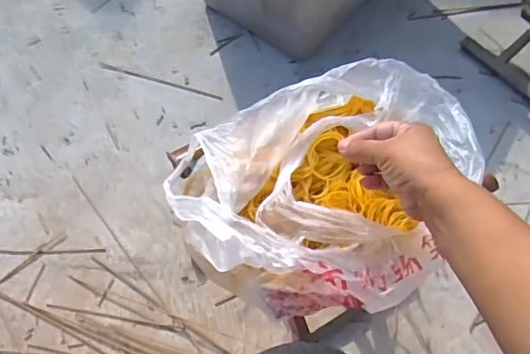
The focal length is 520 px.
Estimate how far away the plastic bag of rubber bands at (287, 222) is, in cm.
56.0
